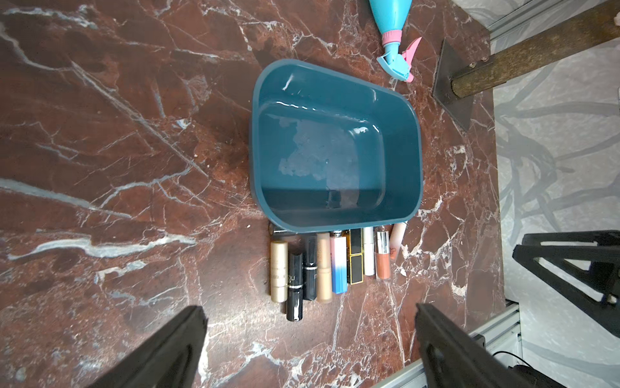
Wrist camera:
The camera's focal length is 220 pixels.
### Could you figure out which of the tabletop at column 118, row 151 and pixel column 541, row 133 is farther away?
pixel column 541, row 133

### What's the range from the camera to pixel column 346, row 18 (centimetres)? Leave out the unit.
34.8

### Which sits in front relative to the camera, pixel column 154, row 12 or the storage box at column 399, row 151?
pixel column 154, row 12

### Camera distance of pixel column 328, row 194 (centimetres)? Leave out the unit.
30.9

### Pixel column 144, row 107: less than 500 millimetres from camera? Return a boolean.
true

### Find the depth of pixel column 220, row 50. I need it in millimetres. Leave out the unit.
250

